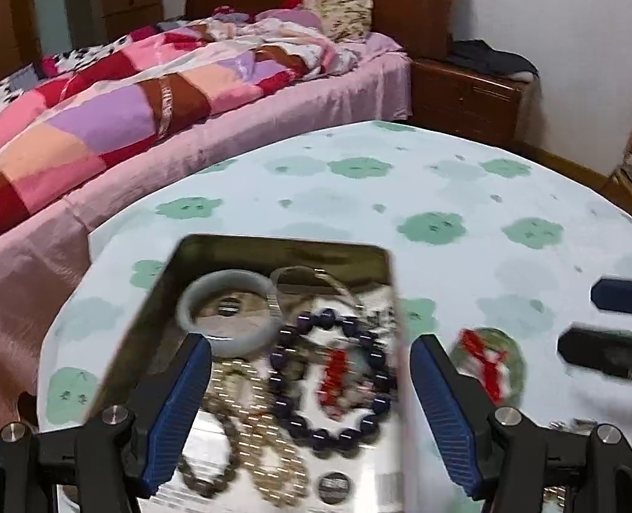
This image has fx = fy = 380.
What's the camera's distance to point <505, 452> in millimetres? 64 mm.
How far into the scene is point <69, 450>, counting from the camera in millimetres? 63 mm.
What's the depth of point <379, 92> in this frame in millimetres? 1366 mm.
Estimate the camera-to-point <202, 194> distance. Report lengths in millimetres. 366 mm.
